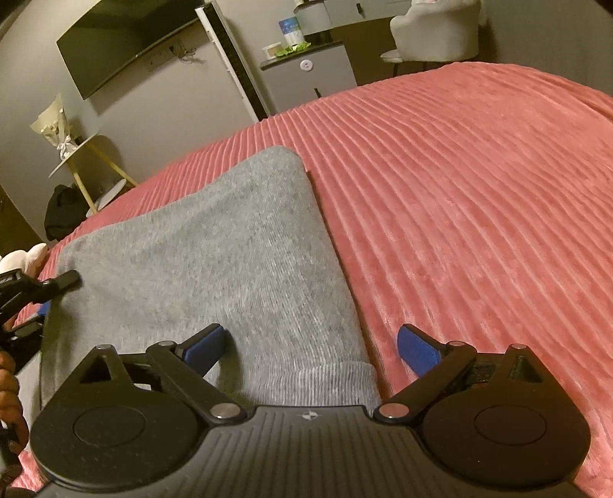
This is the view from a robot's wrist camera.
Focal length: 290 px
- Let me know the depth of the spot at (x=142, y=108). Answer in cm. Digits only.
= 159.0
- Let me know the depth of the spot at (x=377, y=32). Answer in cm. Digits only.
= 102.5
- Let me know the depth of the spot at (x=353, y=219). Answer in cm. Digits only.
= 21.9
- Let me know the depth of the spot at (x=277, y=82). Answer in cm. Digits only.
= 115.7
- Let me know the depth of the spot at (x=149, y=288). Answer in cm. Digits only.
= 19.4
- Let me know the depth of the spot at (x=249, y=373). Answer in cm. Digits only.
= 12.8
